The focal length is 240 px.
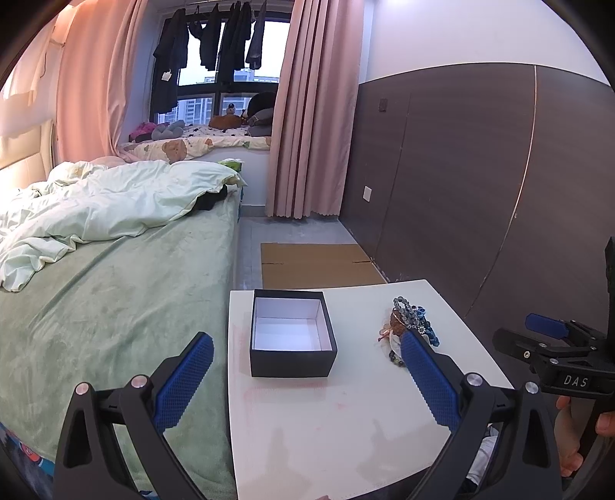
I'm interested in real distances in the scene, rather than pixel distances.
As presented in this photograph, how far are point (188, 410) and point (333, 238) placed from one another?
1.60 meters

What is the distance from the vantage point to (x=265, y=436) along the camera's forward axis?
21.6cm

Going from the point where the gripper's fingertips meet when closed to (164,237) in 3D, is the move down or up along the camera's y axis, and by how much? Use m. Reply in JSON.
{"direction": "up", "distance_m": 0.110}

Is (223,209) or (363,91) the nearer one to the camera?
(223,209)

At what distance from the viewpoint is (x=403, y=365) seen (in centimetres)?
32.4

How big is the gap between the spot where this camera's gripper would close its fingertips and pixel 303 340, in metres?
0.23

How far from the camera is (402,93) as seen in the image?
100.4 centimetres

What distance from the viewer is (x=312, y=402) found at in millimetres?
265

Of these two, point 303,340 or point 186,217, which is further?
point 186,217

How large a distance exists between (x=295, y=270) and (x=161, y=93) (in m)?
2.02

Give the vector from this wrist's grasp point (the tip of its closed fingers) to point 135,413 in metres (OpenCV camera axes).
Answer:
(-0.052, 0.011, -0.084)

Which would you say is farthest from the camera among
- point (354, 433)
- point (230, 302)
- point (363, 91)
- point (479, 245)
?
point (363, 91)

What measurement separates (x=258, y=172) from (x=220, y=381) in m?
1.71

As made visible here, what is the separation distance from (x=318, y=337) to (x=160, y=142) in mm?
1907

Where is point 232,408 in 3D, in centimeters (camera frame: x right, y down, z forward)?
(-9.1, 17.7, 23.9)

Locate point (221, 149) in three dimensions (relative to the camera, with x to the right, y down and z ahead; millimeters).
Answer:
(-653, -869, 1561)

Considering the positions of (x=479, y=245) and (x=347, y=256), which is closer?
(x=479, y=245)

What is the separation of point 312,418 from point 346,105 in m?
1.86

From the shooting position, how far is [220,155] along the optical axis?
5.196ft

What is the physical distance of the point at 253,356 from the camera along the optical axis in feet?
0.86

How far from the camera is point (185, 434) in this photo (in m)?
0.20

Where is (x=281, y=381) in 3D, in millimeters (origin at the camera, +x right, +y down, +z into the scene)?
(-34, 157, 287)

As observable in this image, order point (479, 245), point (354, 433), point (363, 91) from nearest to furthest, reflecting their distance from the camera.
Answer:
point (354, 433)
point (479, 245)
point (363, 91)

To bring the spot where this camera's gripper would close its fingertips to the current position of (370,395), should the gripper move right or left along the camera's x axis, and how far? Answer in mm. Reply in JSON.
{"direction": "right", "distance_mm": 87}

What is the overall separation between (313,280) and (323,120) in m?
1.15

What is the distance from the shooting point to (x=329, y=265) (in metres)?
1.41

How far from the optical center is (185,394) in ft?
0.24
